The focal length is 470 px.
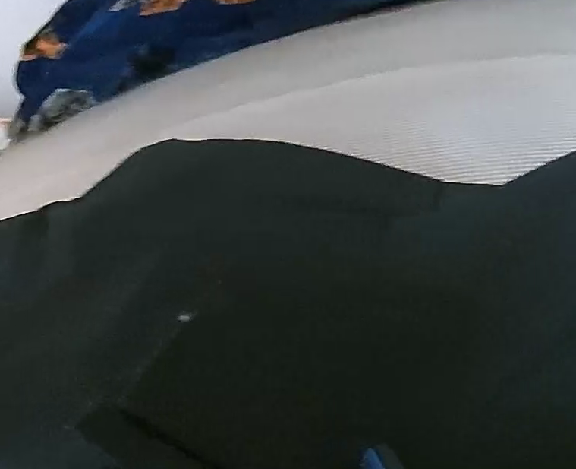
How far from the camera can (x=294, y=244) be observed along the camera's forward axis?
0.193 meters

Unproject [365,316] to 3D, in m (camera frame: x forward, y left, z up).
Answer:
(0.156, -0.027, -0.027)

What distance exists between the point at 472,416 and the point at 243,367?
0.076 m

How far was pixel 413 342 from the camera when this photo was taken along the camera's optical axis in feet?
0.472

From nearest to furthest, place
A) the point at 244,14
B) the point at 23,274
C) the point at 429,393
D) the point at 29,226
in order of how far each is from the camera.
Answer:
1. the point at 429,393
2. the point at 23,274
3. the point at 29,226
4. the point at 244,14

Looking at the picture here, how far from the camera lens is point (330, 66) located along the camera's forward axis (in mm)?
370

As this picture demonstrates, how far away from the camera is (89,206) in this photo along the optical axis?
290mm

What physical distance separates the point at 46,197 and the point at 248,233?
30.3cm

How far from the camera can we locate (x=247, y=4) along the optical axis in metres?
0.460

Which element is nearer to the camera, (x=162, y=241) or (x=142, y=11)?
(x=162, y=241)

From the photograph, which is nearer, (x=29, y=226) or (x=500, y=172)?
(x=500, y=172)

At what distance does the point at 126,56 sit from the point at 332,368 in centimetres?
51.4

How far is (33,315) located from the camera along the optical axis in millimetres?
231

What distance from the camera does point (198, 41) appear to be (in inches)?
19.67

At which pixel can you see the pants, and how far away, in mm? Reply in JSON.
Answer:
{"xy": [478, 350], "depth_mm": 134}

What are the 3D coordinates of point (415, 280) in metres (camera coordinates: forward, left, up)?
(0.162, -0.045, -0.015)

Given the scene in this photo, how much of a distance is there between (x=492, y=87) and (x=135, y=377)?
26.3 centimetres

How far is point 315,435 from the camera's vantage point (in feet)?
0.424
